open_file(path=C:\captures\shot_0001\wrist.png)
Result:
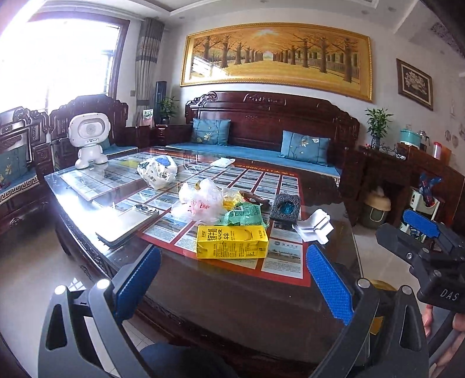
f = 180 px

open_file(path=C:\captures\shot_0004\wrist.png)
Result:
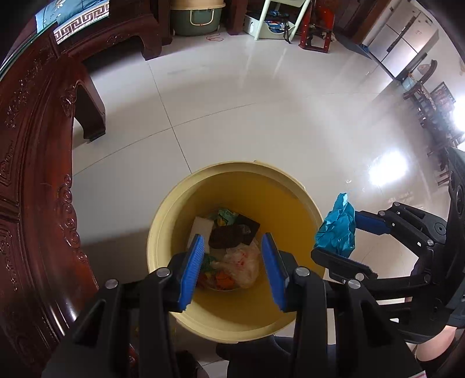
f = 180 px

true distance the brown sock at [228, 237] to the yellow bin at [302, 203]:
0.22 meters
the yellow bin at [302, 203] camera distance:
0.29 meters
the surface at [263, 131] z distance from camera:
0.65 meters
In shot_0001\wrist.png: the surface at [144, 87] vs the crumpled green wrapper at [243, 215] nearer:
The crumpled green wrapper at [243, 215]
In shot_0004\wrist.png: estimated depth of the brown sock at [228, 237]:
0.45 meters
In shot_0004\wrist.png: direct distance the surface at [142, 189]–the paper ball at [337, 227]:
0.53 meters
